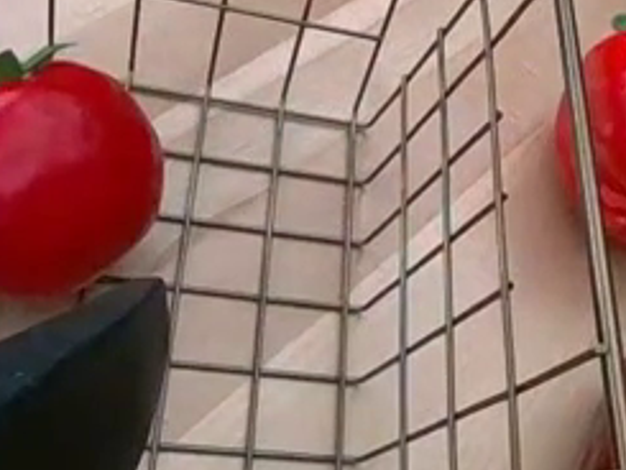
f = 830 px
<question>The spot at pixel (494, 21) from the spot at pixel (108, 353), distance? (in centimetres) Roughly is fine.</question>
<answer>31 centimetres.</answer>
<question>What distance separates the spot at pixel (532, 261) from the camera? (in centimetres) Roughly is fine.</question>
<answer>31 centimetres.</answer>
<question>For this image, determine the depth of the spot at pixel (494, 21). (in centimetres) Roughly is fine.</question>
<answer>36 centimetres.</answer>
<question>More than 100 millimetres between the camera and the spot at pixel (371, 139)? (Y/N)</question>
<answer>Y.</answer>
